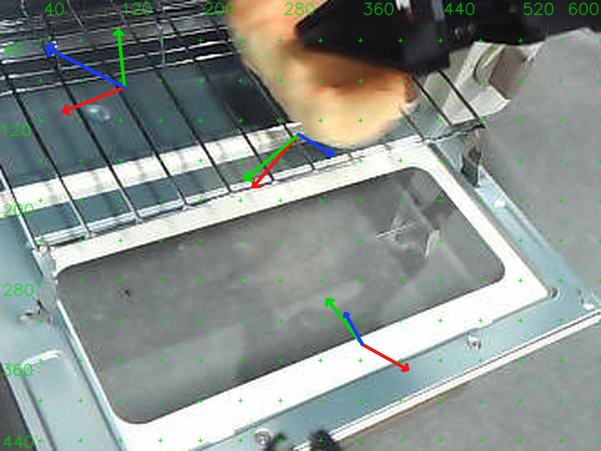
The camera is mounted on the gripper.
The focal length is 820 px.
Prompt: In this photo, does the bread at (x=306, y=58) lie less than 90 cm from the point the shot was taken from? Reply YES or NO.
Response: YES

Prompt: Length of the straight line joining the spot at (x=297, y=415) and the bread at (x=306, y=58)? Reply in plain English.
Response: They're about 16.9 cm apart.

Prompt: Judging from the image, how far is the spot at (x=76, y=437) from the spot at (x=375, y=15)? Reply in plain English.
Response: roughly 21.9 cm

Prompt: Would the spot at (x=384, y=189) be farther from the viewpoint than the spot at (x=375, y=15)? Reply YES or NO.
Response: YES

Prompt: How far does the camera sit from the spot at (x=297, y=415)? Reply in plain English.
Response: Around 35.2 cm.

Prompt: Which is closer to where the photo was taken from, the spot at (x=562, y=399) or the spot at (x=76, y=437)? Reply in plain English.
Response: That's the spot at (x=76, y=437).

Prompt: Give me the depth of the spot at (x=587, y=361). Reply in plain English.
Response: 46.7 cm.

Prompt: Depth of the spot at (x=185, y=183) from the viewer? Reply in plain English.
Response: Somewhere near 42.8 cm.

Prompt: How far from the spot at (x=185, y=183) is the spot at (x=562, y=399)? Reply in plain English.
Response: Around 23.4 cm, point to point.

